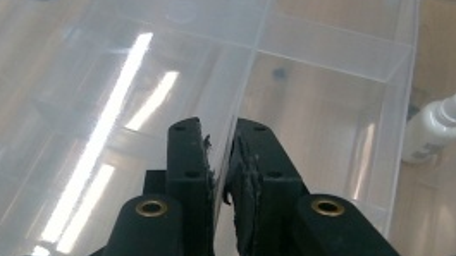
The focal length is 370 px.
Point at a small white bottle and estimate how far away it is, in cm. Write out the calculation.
Position in the image: (436, 126)
Edge pixels: (427, 104), (453, 139)
Apparent size = sqrt((453 - 427)^2 + (139 - 104)^2) = 44 px
Actual size: about 2.9 cm
Depth = focal length * actual size / apparent size = 370 * 2.9 / 44 = 24.4 cm
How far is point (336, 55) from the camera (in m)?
0.356
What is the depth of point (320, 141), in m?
0.319
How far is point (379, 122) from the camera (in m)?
0.323
